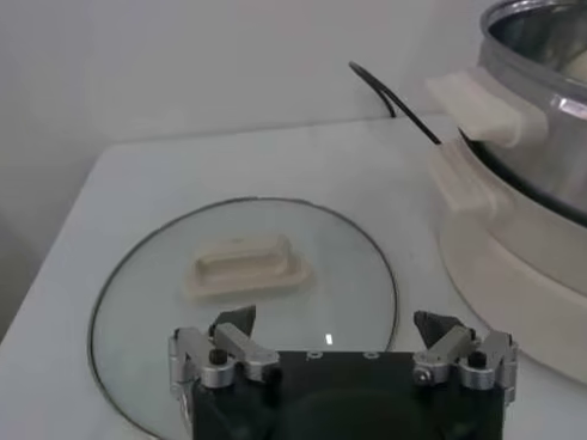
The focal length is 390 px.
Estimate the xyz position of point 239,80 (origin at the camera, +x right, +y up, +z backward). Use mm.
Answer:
(-75, 196, -559)

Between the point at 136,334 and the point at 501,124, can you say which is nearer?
the point at 501,124

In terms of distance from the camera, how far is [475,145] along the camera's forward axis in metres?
0.274

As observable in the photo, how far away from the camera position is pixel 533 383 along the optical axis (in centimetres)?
29.1

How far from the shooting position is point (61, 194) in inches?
24.92

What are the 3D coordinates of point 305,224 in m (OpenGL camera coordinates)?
(0.014, -0.005, -0.437)

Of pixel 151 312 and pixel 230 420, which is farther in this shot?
pixel 151 312

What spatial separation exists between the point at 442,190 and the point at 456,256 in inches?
3.81

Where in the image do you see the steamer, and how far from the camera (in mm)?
(582, 144), 198 mm

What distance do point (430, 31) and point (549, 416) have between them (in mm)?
493

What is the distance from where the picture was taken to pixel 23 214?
64.5cm

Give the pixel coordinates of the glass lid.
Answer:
(243, 287)

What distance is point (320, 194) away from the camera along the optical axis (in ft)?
1.573

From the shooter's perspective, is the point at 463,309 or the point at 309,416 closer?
the point at 309,416

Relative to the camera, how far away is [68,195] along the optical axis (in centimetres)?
63.4

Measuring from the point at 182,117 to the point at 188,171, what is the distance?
0.102m

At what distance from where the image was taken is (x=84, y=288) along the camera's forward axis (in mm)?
391

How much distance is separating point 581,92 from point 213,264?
0.281m

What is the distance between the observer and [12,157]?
0.587 m
